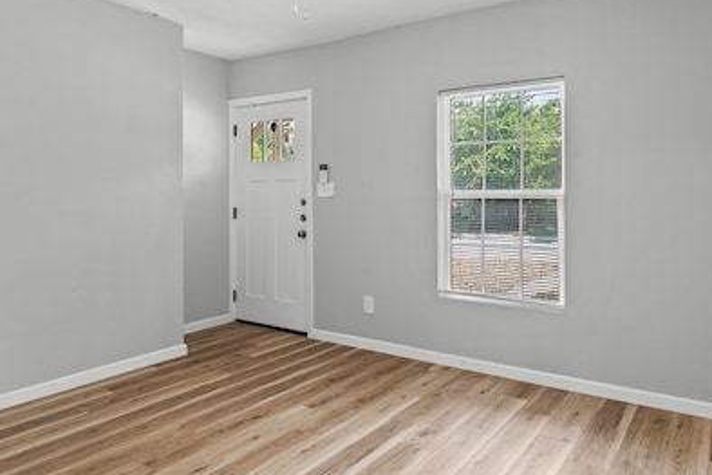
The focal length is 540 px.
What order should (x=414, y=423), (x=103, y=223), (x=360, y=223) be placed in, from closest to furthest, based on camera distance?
(x=414, y=423)
(x=103, y=223)
(x=360, y=223)

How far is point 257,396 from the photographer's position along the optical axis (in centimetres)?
349

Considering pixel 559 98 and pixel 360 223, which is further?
pixel 360 223

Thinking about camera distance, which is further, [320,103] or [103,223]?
[320,103]

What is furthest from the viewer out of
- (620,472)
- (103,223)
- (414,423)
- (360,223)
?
(360,223)

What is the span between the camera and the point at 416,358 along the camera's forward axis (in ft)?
14.0

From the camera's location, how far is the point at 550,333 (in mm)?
3651

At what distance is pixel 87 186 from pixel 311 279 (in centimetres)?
199

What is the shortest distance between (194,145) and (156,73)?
1074 mm

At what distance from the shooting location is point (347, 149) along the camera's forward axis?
4557 mm

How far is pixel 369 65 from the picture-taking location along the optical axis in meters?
4.37

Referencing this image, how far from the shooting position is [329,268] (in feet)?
15.6

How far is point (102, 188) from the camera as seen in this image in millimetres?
3766

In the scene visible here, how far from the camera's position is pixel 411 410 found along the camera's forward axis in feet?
10.7

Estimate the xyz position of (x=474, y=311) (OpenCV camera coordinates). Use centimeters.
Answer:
(86, 53, 397)

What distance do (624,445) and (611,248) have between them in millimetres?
1168

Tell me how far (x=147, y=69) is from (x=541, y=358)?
137 inches

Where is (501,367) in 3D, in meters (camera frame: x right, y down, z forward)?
(1.02, 0.90, 3.86)

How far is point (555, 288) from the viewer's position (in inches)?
144

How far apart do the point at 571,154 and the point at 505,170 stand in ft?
1.58

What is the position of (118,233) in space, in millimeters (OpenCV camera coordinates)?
(-1684, -35, 3886)

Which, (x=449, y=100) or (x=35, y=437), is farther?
(x=449, y=100)

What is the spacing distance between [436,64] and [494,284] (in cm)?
169
